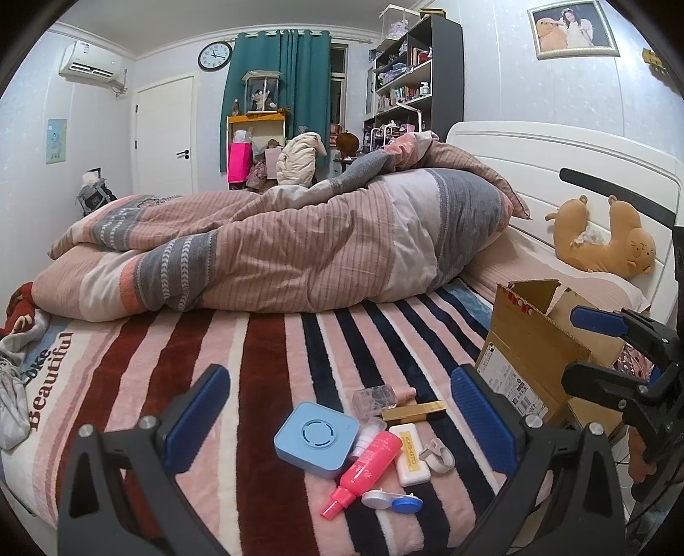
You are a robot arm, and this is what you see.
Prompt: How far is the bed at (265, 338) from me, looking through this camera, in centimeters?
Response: Measured from the camera, the bed at (265, 338) is 44.5 centimeters away.

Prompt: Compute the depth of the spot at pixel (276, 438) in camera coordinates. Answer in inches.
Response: Looking through the camera, the spot at pixel (276, 438) is about 9.7 inches away.

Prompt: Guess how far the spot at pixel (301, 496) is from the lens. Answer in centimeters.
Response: The estimated depth of the spot at pixel (301, 496) from the camera is 20.6 centimeters.

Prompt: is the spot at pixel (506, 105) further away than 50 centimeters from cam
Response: Yes.

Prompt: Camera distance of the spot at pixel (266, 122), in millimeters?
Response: Along the camera's viewing axis, the spot at pixel (266, 122) is 2304 millimeters out.

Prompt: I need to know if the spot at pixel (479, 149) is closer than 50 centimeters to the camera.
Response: No.

